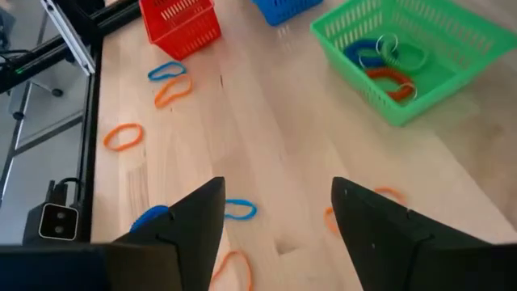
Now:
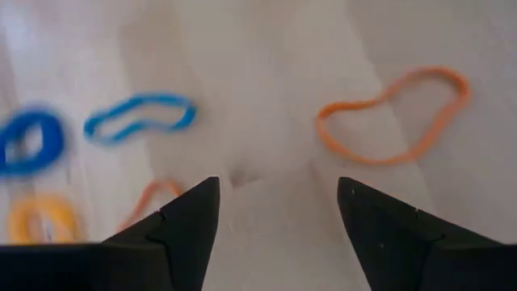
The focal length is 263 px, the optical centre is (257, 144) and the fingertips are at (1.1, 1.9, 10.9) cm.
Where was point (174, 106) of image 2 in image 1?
[245, 205]
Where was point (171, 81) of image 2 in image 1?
[243, 191]
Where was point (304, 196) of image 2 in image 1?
[320, 259]
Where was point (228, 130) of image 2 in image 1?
[275, 220]
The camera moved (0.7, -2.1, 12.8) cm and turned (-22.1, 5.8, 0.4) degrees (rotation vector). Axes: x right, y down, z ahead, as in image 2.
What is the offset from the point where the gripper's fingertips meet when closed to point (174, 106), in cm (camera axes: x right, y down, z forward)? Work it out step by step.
Same point in image 1: (245, 205)
Lens distortion: small
Corrected for the turn = (245, 205) rotated by (22.1, -5.8, -0.4) degrees = (218, 102)
Parallax in x = 218 - 174 = 44 px
Pixels from centre = 218 - 257 = -39 px
Depth = (focal length · move right - pixels from centre · move ahead) / parallax = (263 · 0.7 - (-39) · 12.8) / 44 = (184.1 - (-499.2)) / 44 = 683.3 / 44 = 15.5 cm
Right of the camera = (x - centre x) · depth / focal length = (174 - 257) · 15.5 / 263 = -4.9 cm
Down from the camera = (y - centre y) · depth / focal length = (106 - 144) · 15.5 / 263 = -2.2 cm
From the fingertips = (right, down, depth) - fingertips = (-4.9, -2.2, 15.5) - (1.1, 1.9, 10.9) = (-6.0, -4.1, 4.6) cm
Between the fingers? no
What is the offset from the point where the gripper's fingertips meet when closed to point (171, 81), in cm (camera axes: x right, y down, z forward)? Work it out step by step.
Same point in image 1: (243, 191)
Lens distortion: small
Corrected for the turn = (243, 191) rotated by (22.1, -5.8, -0.4) degrees = (216, 88)
Parallax in x = 216 - 171 = 45 px
Pixels from centre = 216 - 257 = -41 px
Depth = (focal length · move right - pixels from centre · move ahead) / parallax = (263 · 0.7 - (-41) · 12.8) / 45 = (184.1 - (-524.8)) / 45 = 708.9 / 45 = 15.8 cm
Right of the camera = (x - centre x) · depth / focal length = (171 - 257) · 15.8 / 263 = -5.2 cm
Down from the camera = (y - centre y) · depth / focal length = (81 - 144) · 15.8 / 263 = -3.8 cm
From the fingertips = (right, down, depth) - fingertips = (-5.2, -3.8, 15.8) - (1.1, 1.9, 10.9) = (-6.3, -5.7, 4.9) cm
Between the fingers? no
